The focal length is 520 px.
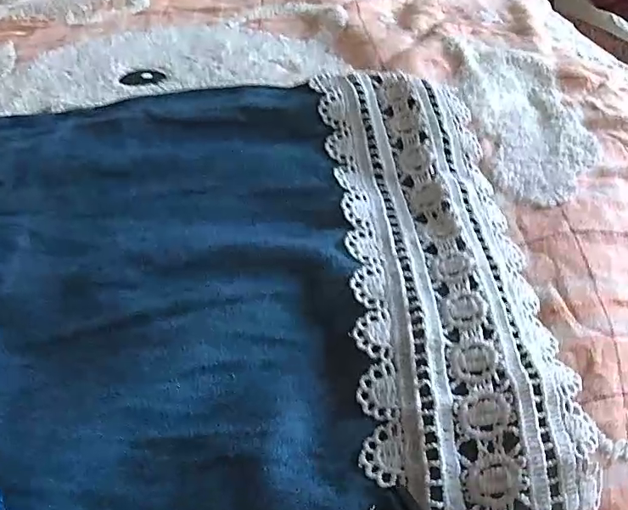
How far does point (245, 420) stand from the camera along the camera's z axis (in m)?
0.141

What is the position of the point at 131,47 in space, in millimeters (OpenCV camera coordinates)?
(-122, -156, 344)

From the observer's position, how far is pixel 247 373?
0.152 meters

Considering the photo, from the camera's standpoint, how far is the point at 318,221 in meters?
0.193

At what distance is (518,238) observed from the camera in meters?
0.210

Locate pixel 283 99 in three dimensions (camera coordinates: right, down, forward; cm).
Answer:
(-1.1, -7.0, 22.9)

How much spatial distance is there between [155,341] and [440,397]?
8.9 centimetres

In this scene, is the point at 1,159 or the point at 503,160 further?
the point at 503,160

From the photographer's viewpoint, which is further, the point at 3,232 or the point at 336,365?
the point at 3,232

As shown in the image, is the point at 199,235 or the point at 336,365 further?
the point at 199,235

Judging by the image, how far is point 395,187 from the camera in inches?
8.19

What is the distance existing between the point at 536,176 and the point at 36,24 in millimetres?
421

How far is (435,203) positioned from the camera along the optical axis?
0.651ft

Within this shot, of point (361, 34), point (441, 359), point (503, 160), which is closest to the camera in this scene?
point (441, 359)

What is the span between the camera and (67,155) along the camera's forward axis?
0.215 metres

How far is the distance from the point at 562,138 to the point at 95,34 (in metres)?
0.342

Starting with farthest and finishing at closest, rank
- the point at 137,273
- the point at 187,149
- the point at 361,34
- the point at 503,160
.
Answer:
1. the point at 361,34
2. the point at 503,160
3. the point at 187,149
4. the point at 137,273

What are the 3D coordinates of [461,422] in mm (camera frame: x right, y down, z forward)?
(41, 43, 133)

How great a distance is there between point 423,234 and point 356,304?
42mm

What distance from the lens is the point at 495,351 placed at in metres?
0.146

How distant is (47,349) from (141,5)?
371 millimetres

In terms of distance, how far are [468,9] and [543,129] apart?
0.206 meters

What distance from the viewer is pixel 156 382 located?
0.486 feet
